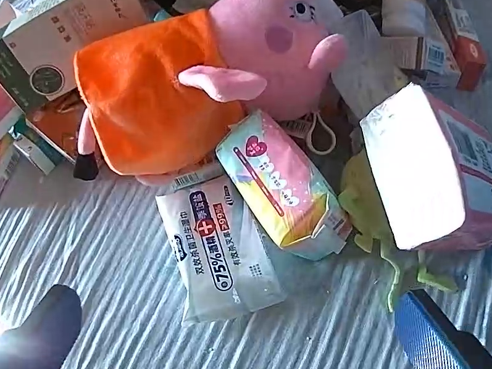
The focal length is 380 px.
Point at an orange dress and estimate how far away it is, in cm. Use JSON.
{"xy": [155, 126], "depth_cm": 23.7}
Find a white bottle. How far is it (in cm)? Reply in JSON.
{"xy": [405, 12], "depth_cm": 30.0}
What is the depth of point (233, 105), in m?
0.243
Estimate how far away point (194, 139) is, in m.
0.251
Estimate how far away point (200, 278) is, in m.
0.245
